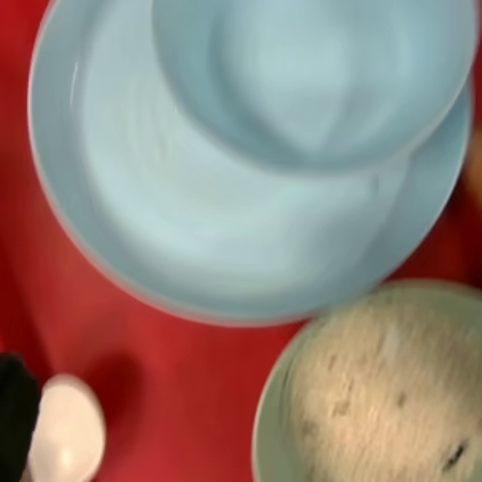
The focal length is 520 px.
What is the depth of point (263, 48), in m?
0.232
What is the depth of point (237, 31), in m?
0.232
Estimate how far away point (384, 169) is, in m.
0.227
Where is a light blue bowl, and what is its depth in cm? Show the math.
Position in the image: (317, 5)
Edge pixels: (156, 41), (476, 41)
Size in the image = 476 - 156 = 320 px
Actual size: about 13.2 cm
Distance = focal length * actual size / size in the image = 520 * 13.2 / 320 = 21.4 cm
